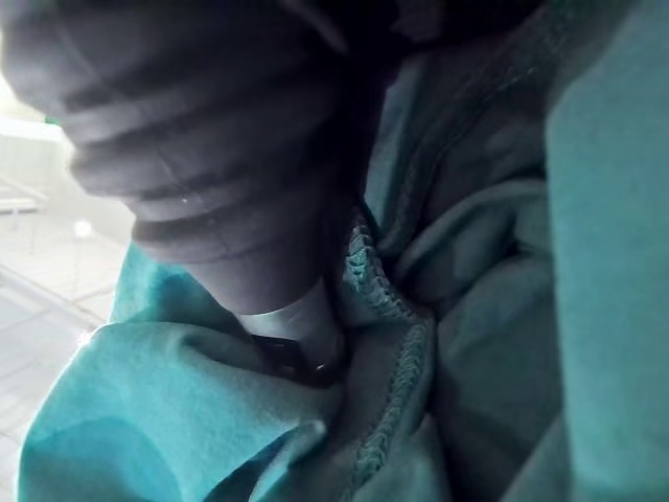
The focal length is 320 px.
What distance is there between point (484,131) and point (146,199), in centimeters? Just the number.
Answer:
8
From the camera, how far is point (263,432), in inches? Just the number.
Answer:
3
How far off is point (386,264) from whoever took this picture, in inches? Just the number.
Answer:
3
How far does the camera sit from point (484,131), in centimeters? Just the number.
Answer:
8
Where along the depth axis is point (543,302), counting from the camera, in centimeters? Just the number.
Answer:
6
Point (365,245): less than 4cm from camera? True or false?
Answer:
False
